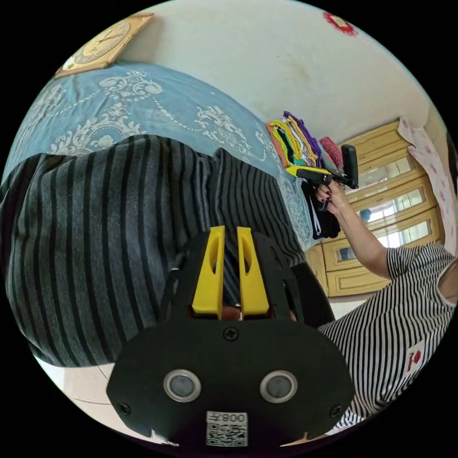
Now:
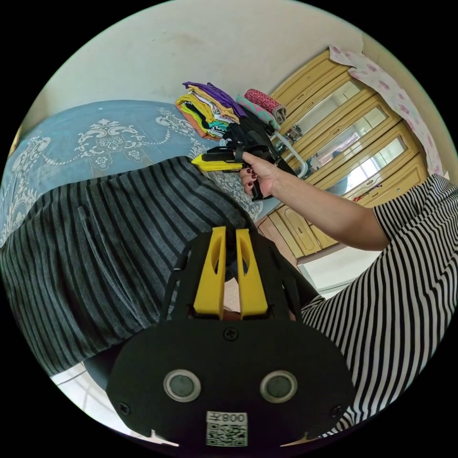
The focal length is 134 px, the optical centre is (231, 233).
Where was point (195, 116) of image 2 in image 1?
[283, 145]
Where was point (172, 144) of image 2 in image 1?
[267, 165]
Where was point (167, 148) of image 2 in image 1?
[265, 168]
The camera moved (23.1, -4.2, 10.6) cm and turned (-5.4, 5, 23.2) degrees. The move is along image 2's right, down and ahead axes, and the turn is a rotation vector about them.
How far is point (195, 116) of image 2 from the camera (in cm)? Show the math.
Same point in image 1: (283, 145)
Lens distortion: too large to triangulate
Depth: about 60.6 cm
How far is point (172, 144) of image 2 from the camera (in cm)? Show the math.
Same point in image 1: (267, 165)
Lens distortion: too large to triangulate
Depth: about 47.6 cm
